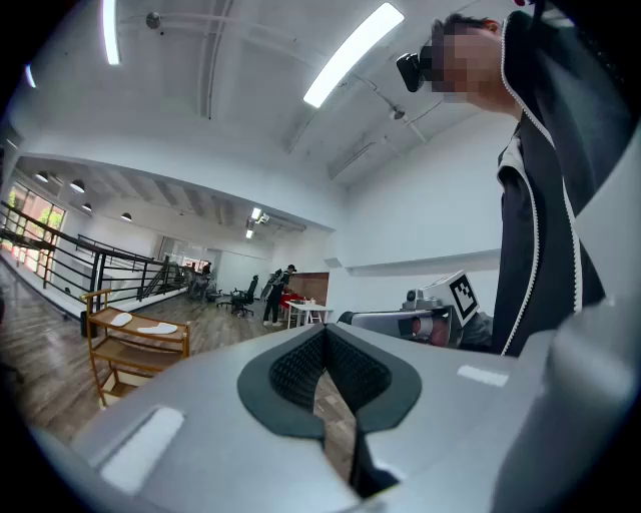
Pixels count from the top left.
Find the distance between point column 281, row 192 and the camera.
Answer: 7.2 ft
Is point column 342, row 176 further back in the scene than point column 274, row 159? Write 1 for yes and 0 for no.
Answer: 1
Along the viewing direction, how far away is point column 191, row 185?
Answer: 5.1 ft
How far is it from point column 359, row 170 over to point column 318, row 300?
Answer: 8.9 ft
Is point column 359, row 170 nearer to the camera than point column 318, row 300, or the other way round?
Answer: point column 359, row 170
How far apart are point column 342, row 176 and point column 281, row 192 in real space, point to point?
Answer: 3.9 ft
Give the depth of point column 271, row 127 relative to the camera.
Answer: 6.5 ft
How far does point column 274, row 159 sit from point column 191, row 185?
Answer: 4.3 ft
